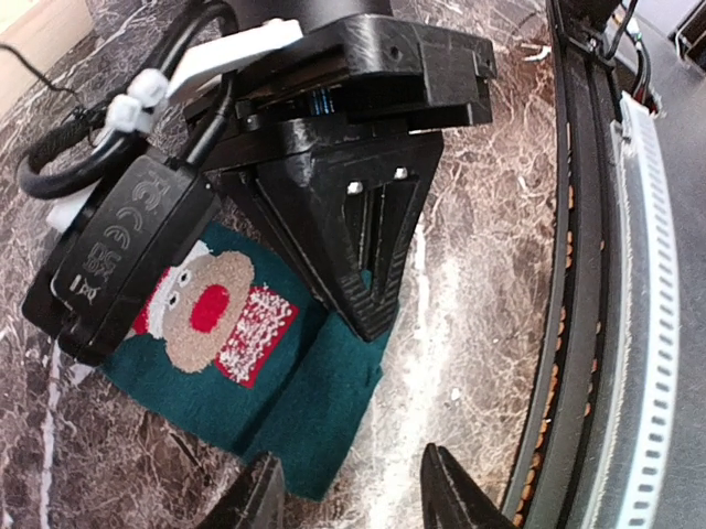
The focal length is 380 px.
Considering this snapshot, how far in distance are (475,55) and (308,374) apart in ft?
0.398

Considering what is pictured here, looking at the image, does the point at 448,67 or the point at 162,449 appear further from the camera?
the point at 162,449

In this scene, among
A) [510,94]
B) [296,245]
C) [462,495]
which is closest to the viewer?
[462,495]

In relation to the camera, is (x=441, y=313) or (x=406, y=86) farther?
(x=441, y=313)

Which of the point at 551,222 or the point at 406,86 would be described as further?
the point at 551,222

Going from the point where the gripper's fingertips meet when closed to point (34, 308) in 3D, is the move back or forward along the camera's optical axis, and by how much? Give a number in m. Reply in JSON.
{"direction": "back", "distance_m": 0.032}

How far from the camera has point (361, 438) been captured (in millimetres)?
149

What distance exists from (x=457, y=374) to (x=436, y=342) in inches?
0.71

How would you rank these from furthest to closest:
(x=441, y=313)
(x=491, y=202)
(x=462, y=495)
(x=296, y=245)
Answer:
(x=491, y=202) > (x=441, y=313) > (x=296, y=245) > (x=462, y=495)

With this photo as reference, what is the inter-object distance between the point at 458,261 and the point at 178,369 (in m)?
0.140

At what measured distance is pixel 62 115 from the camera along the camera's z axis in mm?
180

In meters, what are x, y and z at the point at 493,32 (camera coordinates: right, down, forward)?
(0.131, -0.204, 0.270)

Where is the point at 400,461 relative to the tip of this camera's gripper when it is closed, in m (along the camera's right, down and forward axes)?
(0.022, 0.032, 0.057)

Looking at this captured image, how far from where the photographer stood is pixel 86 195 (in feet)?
0.207

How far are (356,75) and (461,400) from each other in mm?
145

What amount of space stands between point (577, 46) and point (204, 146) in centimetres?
38.1

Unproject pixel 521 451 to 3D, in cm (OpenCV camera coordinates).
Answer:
(8.6, 9.0, 15.5)

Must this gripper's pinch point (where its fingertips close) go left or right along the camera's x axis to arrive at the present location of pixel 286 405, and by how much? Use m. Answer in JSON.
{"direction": "left", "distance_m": 0.024}

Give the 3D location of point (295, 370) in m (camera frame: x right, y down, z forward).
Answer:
(-0.020, 0.042, 0.149)

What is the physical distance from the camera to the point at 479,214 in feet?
0.645

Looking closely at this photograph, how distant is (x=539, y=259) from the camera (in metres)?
0.194

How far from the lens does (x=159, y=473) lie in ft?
0.425

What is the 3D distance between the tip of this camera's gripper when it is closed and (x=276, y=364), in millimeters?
67

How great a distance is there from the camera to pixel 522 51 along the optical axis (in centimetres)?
26.7

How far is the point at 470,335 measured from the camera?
172mm

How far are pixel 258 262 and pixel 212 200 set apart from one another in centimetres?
8.1

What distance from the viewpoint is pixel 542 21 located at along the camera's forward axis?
301 millimetres
